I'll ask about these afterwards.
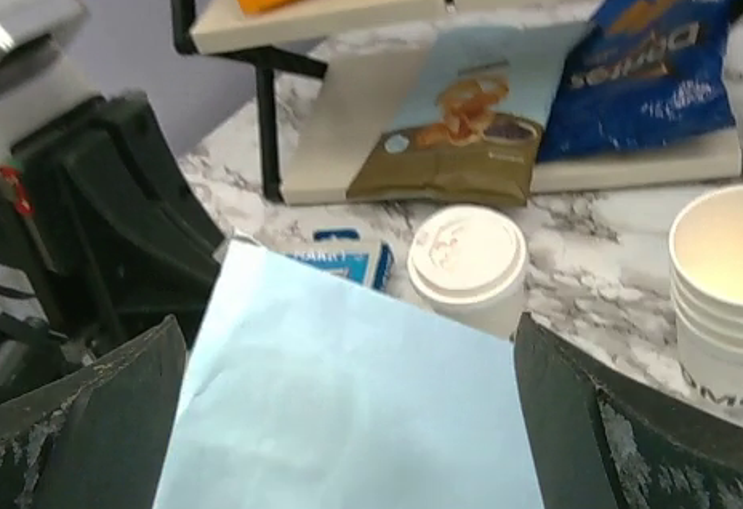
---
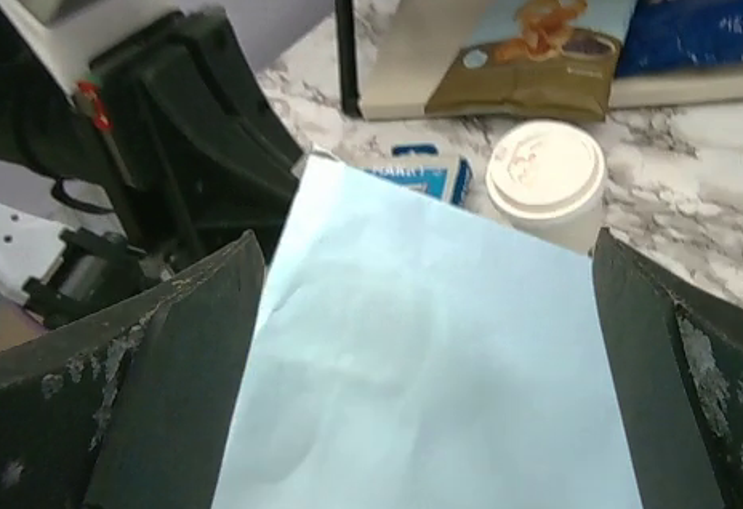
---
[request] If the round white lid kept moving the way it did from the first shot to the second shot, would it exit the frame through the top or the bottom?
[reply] the top
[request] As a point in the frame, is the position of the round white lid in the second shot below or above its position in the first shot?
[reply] above
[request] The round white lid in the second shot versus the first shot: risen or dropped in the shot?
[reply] risen
